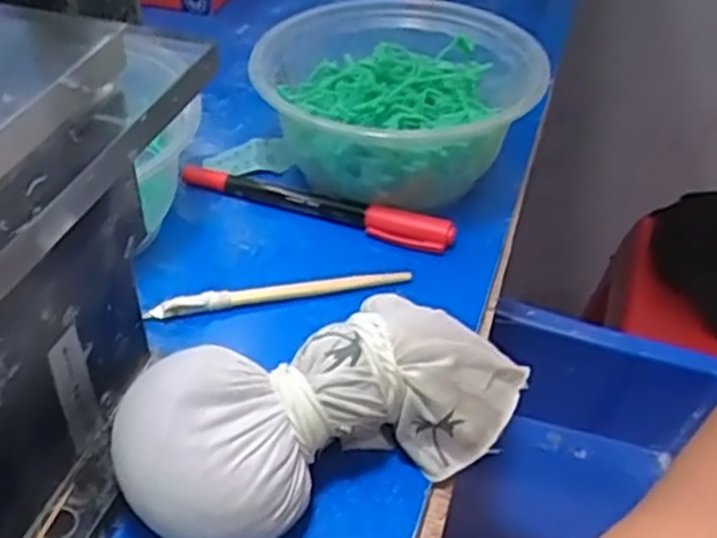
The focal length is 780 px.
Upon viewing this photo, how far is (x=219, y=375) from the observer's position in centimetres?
24.1

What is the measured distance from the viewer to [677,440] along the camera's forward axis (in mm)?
451

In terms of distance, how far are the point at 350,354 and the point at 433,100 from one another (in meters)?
0.160

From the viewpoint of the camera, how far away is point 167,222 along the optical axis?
1.224 ft

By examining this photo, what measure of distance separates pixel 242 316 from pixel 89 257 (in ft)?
0.357

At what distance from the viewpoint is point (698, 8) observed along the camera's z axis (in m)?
0.809

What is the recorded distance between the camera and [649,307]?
715mm

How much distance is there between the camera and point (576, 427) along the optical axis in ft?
1.521

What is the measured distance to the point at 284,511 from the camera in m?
0.238

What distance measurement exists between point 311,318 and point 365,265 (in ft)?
0.133

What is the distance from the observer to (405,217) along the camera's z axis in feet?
1.197

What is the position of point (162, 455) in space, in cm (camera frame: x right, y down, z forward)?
(-5.8, 5.5, 22.2)

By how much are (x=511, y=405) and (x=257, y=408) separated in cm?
10.3

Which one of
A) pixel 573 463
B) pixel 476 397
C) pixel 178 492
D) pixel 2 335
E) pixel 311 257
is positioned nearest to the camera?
pixel 2 335

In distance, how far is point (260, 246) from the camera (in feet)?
1.186

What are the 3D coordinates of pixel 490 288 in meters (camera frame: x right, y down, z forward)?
(0.058, 0.009, 0.357)

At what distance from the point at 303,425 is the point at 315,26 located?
242 mm

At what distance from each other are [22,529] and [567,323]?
0.959 ft

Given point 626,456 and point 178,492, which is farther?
point 626,456

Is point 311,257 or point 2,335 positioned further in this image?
point 311,257

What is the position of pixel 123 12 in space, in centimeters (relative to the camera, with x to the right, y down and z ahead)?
(-6.0, -6.5, 19.4)

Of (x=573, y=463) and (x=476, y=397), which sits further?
(x=573, y=463)

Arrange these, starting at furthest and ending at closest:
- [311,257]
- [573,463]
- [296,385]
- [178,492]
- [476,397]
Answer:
1. [573,463]
2. [311,257]
3. [476,397]
4. [296,385]
5. [178,492]
